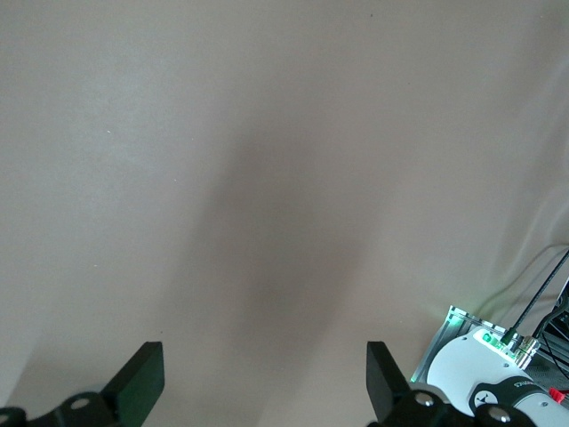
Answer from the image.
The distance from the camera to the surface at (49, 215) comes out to 400 millimeters.
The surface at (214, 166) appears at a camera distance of 448 millimeters.
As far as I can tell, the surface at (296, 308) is 527 millimeters from the camera.
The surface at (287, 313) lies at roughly 525 millimeters from the camera.
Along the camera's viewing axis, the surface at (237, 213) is 470 millimeters out.
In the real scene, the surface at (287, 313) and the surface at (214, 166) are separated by 245 millimeters, point to point.
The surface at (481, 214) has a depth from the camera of 607 millimeters.
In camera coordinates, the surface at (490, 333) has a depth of 653 millimeters.
